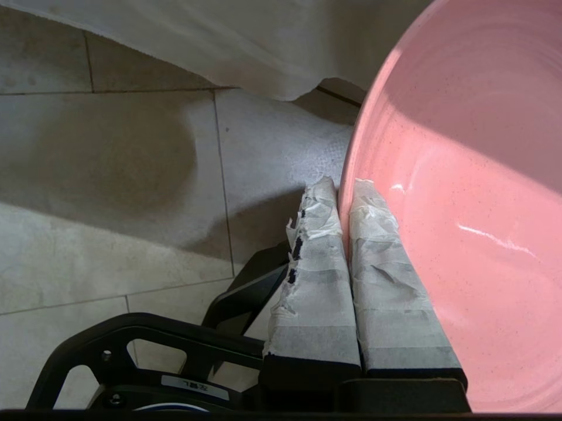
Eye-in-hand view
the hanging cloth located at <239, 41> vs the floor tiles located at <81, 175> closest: hanging cloth
